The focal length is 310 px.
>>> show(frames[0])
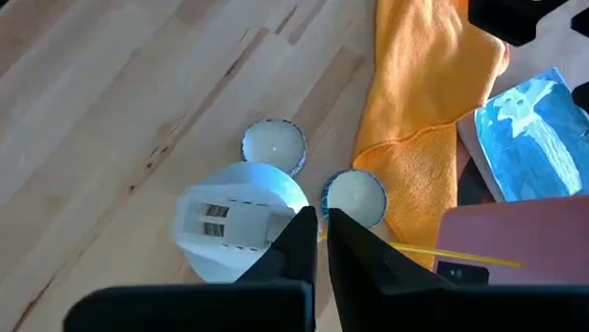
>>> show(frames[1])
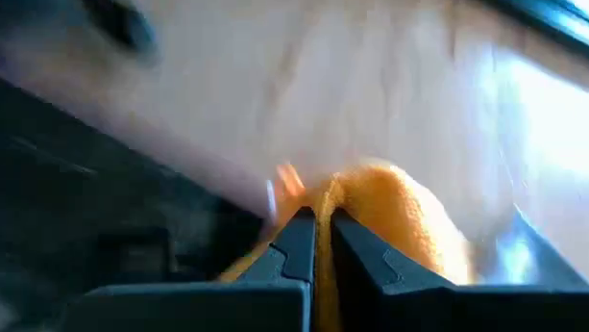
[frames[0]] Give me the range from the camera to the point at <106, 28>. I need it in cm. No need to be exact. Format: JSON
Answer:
{"result_cm": 34}
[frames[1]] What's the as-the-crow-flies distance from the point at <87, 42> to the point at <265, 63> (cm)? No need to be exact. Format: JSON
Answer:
{"result_cm": 10}
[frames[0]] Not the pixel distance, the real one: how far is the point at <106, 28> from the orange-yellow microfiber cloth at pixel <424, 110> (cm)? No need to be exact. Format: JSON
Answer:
{"result_cm": 35}
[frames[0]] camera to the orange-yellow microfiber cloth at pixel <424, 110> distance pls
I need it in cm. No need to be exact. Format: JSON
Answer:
{"result_cm": 33}
